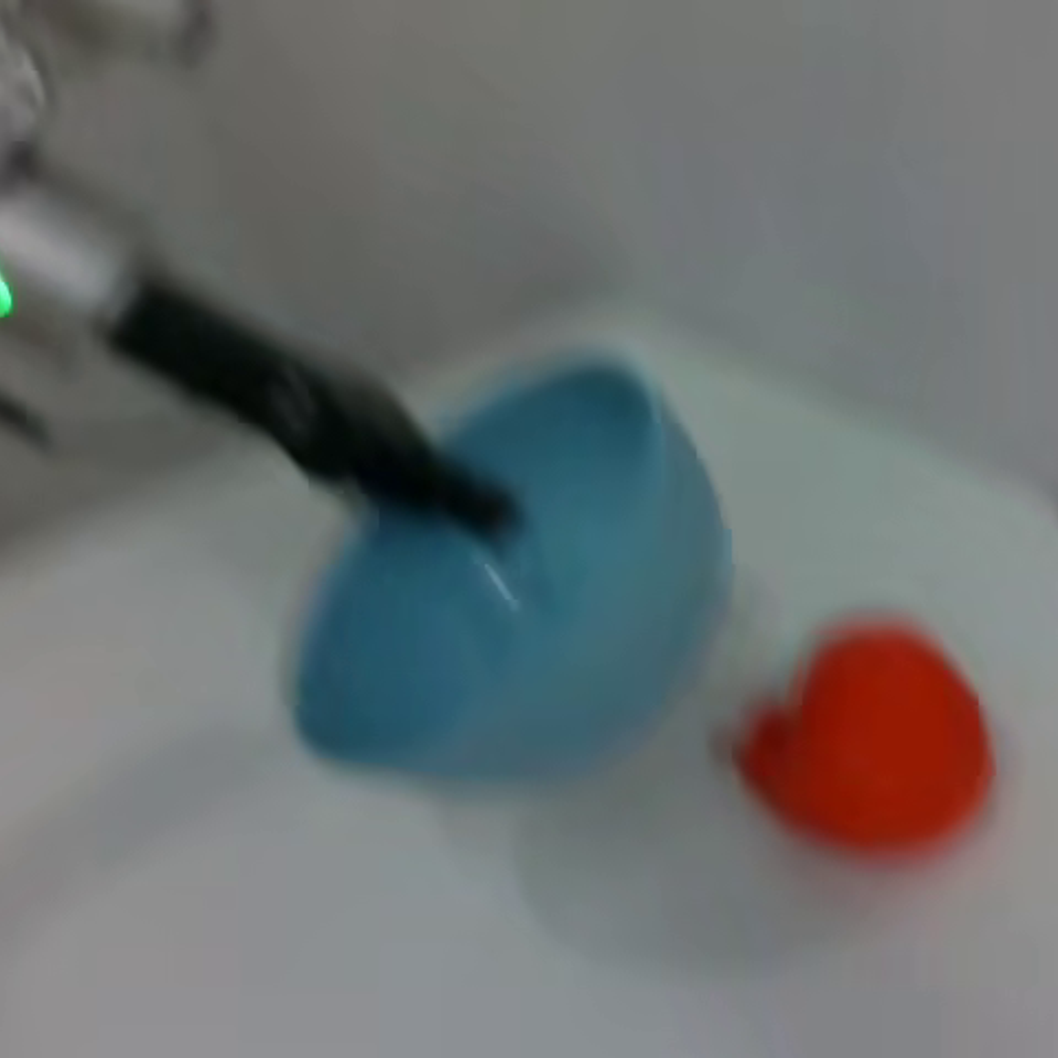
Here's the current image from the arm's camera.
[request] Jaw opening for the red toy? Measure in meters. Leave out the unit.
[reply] 0.072
